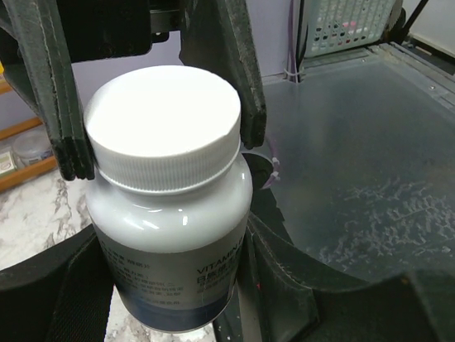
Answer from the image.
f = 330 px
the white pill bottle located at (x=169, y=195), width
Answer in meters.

I'd put it at 0.046 meters.

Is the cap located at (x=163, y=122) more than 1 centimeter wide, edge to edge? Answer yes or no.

Yes.

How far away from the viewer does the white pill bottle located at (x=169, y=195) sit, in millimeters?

The depth is 74 millimeters.

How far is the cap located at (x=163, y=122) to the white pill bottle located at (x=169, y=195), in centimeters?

About 1.7 centimeters, straight-line.

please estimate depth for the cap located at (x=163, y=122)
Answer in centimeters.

Somewhere near 7.5 centimeters.

